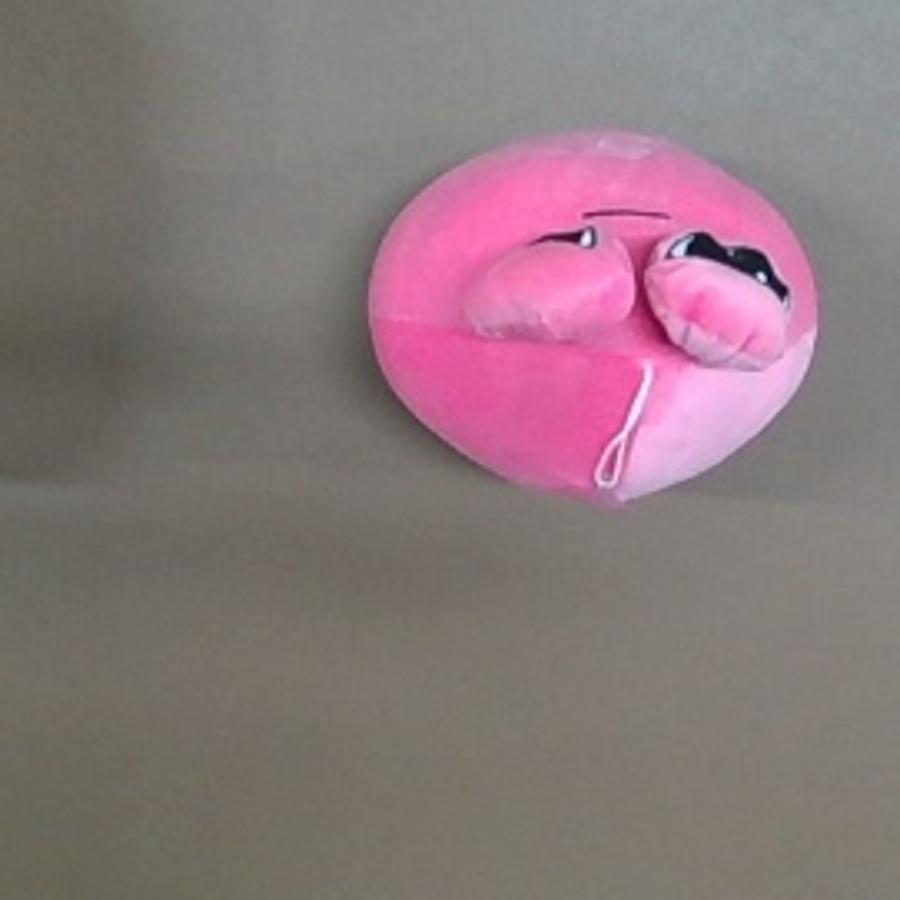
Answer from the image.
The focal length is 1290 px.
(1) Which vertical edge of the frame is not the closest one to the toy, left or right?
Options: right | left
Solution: left
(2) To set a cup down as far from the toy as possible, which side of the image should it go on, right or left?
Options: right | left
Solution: left
